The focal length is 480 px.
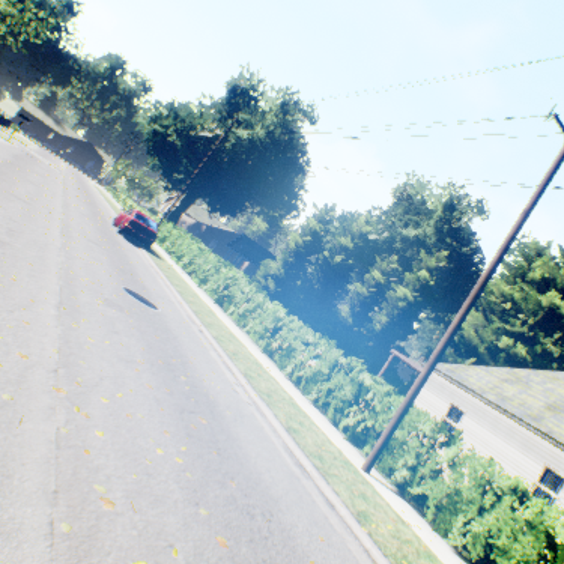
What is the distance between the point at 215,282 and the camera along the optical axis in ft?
81.8

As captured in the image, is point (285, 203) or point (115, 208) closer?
point (115, 208)

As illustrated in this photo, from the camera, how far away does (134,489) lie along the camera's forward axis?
185 inches

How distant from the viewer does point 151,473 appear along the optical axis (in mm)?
5159

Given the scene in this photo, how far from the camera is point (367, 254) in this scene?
62.3m

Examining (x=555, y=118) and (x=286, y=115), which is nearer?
(x=555, y=118)

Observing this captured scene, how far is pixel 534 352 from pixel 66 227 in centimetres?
4389

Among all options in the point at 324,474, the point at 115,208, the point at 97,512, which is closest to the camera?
the point at 97,512

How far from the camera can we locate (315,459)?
8.91 m

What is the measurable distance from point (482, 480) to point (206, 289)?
18735 millimetres

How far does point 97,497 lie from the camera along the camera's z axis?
4251mm

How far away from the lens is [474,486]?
9.22 meters

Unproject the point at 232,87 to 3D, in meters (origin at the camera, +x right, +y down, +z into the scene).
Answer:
(-5.77, -23.61, 58.00)

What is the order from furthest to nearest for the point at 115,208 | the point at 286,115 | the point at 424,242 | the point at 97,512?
the point at 424,242, the point at 286,115, the point at 115,208, the point at 97,512

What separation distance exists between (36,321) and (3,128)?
62.9 metres

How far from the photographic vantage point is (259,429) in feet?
29.5

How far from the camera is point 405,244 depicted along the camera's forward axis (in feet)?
190

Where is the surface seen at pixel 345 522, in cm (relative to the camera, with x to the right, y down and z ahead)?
(96, 350, 719)

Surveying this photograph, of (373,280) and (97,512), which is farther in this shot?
(373,280)

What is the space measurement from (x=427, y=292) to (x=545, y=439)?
36.1 metres

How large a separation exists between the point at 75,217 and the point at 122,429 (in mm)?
18358

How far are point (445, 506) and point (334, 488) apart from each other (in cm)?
282

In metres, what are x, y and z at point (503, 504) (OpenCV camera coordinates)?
(4.06, 4.04, 8.62)
